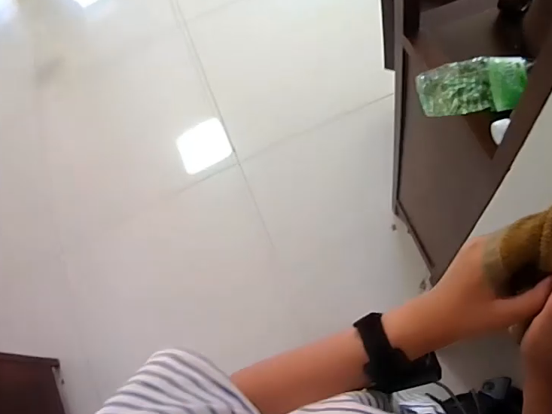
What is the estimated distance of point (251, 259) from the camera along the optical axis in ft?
5.032

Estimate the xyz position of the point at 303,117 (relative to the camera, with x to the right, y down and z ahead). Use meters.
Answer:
(0.094, -0.309, 1.581)

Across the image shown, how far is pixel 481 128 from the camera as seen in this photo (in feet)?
1.852

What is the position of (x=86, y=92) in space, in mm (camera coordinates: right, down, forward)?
(-865, -517, 1940)

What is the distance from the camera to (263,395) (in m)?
0.356

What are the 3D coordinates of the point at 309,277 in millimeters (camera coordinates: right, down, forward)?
(106, 223, 1464)

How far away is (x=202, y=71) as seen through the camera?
1.806 metres

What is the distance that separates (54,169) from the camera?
6.029ft

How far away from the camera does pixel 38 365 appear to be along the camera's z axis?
1431 millimetres

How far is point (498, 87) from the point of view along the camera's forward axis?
1.833 feet

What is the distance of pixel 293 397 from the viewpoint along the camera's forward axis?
35.5 centimetres

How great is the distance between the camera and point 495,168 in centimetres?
55.0
